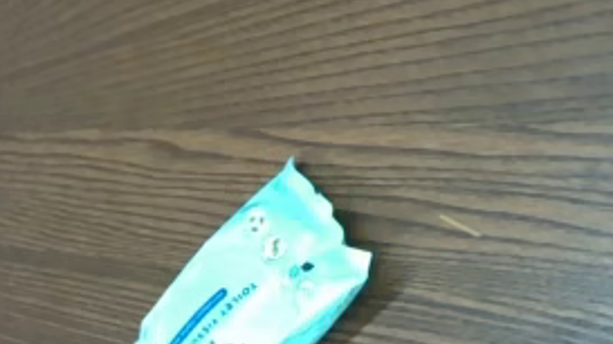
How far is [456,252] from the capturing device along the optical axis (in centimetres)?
28.9

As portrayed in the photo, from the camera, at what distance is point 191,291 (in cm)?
32.3

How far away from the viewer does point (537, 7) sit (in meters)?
0.298

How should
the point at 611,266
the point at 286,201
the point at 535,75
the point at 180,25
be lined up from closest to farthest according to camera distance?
1. the point at 611,266
2. the point at 535,75
3. the point at 286,201
4. the point at 180,25

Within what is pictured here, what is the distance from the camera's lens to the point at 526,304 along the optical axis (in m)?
0.267

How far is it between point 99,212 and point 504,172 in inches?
9.32

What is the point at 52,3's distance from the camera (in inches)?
20.05

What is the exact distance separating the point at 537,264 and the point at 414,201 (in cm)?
6.0

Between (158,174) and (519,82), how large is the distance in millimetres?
202

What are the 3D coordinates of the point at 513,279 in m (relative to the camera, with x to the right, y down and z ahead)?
(0.079, 0.041, 0.272)

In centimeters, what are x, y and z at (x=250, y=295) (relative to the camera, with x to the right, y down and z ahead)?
(-2.3, 5.1, 30.6)

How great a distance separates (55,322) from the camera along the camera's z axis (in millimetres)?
415

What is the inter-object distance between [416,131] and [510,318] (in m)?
0.090

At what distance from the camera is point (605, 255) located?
256mm

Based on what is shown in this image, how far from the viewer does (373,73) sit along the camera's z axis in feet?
1.106

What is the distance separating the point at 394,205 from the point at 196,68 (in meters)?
0.155

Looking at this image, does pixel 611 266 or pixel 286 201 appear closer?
pixel 611 266

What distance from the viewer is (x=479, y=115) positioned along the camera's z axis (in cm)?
30.0

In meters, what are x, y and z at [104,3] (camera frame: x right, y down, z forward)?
(-0.128, -0.108, 0.475)

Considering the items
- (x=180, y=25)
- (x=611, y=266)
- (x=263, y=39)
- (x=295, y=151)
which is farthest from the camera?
(x=180, y=25)

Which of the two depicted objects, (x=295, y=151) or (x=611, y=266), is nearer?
(x=611, y=266)

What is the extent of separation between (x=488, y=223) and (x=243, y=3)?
194 millimetres

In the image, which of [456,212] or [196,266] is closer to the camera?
[456,212]
